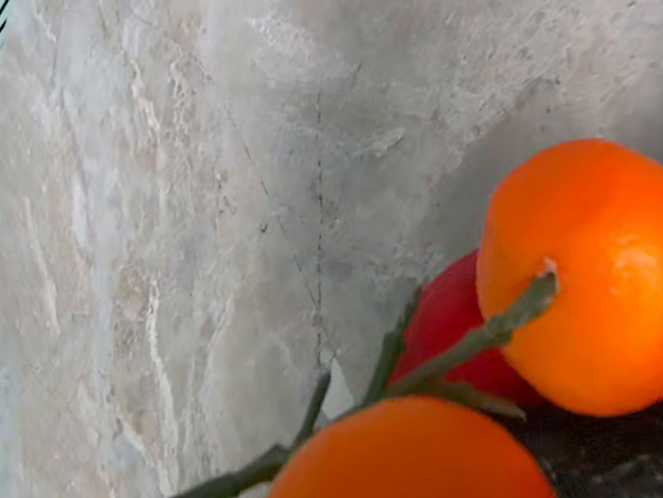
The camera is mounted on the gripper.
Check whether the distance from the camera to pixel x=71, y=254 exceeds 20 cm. Yes
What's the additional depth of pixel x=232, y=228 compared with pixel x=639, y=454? Looks like 15.7 cm.
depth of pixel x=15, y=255 Estimated at 39.7 cm.
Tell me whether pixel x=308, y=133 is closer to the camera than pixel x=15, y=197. Yes
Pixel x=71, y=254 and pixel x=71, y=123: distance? Estimated: 6.3 cm.
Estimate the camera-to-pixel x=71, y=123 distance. About 36.0 cm.
